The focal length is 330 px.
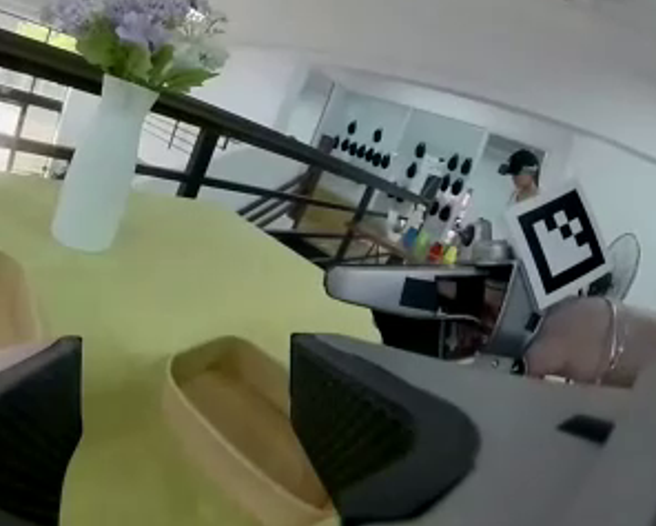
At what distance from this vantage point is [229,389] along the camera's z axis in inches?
12.53

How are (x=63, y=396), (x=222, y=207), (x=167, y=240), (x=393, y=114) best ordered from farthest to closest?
(x=393, y=114) > (x=222, y=207) > (x=167, y=240) > (x=63, y=396)

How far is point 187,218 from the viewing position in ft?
2.248

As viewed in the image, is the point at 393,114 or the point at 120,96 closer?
the point at 120,96

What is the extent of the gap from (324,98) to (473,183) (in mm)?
2761

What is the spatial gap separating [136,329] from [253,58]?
548.8 centimetres

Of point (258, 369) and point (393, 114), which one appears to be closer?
point (258, 369)

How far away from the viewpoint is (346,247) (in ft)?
7.363

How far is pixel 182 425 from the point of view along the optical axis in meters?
0.229

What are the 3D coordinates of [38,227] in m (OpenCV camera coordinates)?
(-0.382, -0.028, 0.340)

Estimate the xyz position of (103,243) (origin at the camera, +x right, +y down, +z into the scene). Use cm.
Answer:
(-29.8, -1.4, 38.6)

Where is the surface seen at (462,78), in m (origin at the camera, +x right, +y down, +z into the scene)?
(1.737, -2.045, 3.782)

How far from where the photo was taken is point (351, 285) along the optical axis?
259 mm

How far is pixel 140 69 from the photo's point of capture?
280 mm

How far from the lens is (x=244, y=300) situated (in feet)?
1.642

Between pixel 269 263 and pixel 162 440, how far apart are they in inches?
19.10

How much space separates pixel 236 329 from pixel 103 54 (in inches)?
14.75

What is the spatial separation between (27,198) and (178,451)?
447 mm

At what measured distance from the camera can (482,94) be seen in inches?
148.02

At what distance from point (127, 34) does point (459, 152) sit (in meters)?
5.668

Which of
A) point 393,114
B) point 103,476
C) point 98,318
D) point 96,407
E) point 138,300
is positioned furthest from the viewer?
point 393,114

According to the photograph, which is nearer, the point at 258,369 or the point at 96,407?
the point at 96,407

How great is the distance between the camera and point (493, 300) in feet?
0.785
